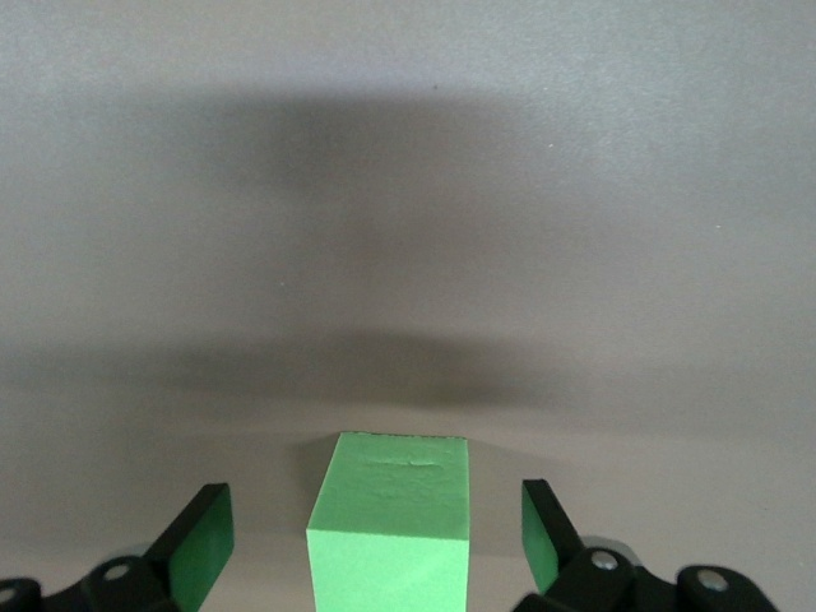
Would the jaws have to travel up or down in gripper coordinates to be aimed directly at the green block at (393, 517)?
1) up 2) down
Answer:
2)
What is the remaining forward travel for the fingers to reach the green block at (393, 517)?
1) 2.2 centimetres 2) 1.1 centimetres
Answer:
1)
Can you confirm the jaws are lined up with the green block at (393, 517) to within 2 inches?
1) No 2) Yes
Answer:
2)
